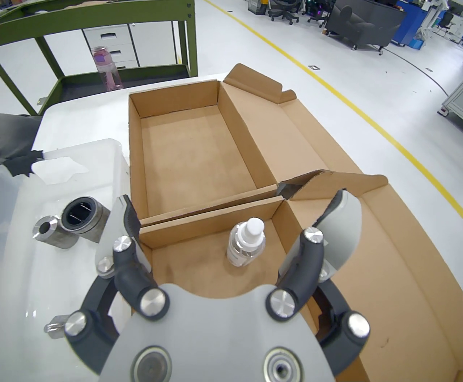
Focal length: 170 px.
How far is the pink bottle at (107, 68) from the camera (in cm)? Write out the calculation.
Actual size ≈ 7.3 cm
Edge pixels: (98, 72), (115, 65)
Apparent size = √((115 - 98)² + (72 - 65)²) = 18 px
Depth = focal length × actual size / apparent size = 170 × 7.3 / 18 = 68.9 cm
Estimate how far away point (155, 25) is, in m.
1.444
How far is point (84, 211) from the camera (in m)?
0.252
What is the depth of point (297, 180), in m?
0.254
